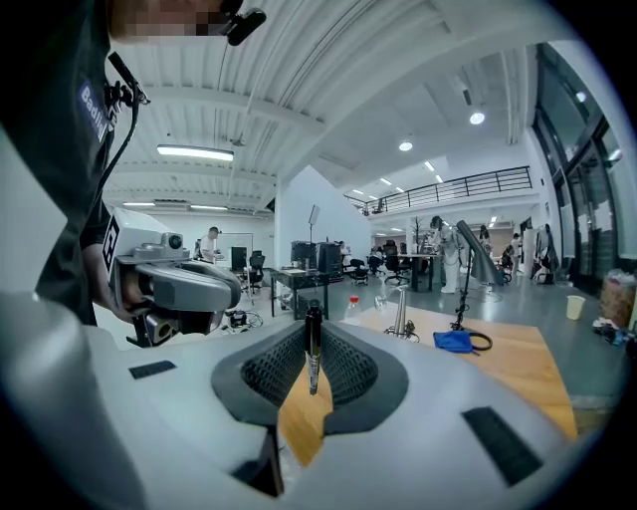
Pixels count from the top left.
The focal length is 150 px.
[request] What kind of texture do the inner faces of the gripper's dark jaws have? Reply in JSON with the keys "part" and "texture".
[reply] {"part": "inner faces of the gripper jaws", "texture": "a grid of small raised or recessed cells"}
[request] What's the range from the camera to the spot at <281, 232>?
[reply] Maybe 3.2m.
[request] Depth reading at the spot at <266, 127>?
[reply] Maybe 1.7m.
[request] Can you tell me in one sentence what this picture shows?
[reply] It is a wide-angle view from a gripper holding a slim dark object over a wooden table in a large, bright workspace, with a person on the left beside another grey device.
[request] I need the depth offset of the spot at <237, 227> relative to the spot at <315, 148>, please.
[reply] The spot at <237, 227> is farther by 2.7m.
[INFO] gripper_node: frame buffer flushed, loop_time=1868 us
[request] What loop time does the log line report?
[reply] 1868 us
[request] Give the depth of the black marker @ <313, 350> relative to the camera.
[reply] About 0.1m.
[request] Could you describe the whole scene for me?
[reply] A grey gripper with dark jaws fills the foreground, holding a slim dark object above a wooden table that has a desk lamp and a blue item on it. A person in dark clothing stands on the left by a second grey device. Behind them is a large white hall with desks, chairs, other people, a railed upper level and tall windows on the right.
